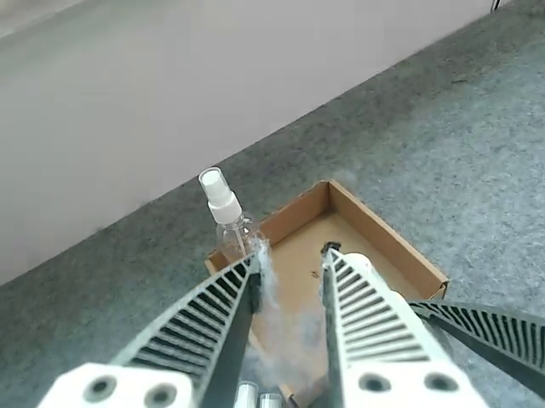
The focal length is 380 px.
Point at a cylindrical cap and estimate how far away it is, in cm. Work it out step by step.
Position in the image: (224, 206)
Endpoints: (206, 169), (232, 222)
Span in the image = sqrt((232 - 206)^2 + (222 - 169)^2) = 59 px
True span: about 4.5 cm
Distance from the camera = focal length * true span / span in the image = 380 * 4.5 / 59 = 29.0 cm
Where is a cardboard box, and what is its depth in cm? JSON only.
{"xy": [326, 212], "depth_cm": 41.7}
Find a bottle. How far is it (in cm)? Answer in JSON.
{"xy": [237, 229], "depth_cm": 31.6}
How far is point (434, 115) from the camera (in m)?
0.480
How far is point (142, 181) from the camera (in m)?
0.480
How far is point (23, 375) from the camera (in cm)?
38.2
